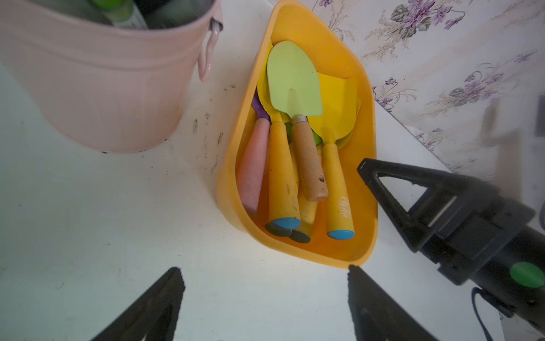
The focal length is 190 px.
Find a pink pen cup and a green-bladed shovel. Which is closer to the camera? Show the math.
Pink pen cup: pixel (103, 88), depth ≈ 8.2 cm
Green-bladed shovel: pixel (291, 85), depth ≈ 23.3 cm
Comparison: 8.2 < 23.3
Closer to the camera: pink pen cup
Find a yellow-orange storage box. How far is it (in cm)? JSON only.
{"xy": [227, 183], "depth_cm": 12.1}
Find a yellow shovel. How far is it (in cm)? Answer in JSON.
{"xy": [335, 189], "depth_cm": 19.8}
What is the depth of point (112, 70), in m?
0.073
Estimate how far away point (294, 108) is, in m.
0.228
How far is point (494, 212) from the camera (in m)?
0.132
